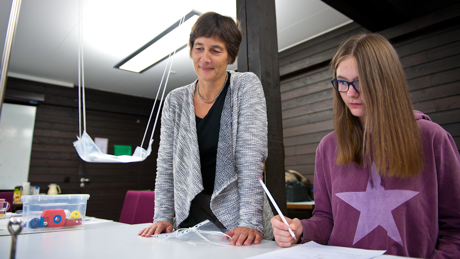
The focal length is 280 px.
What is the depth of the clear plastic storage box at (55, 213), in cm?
130.4
